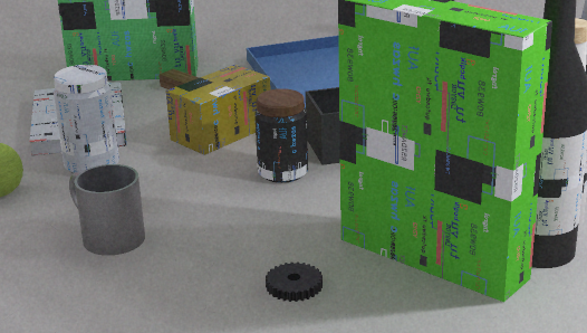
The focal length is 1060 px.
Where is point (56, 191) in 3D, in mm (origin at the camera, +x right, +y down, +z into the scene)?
(-295, 31, 1305)

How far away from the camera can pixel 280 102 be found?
4.165 feet

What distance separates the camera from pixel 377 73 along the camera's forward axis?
41.58 inches

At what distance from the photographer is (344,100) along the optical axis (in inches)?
43.23

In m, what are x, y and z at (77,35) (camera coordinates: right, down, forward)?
(-0.327, -0.199, 1.596)

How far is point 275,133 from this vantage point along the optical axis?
50.02 inches

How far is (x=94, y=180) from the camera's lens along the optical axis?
119.0 cm

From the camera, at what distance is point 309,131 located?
4.567ft

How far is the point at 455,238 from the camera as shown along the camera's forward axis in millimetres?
1069

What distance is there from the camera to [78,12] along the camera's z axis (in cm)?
158.0

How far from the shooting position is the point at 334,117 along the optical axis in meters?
1.322

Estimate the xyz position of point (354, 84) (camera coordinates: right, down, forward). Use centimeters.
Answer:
(6.2, -8.4, 108.1)
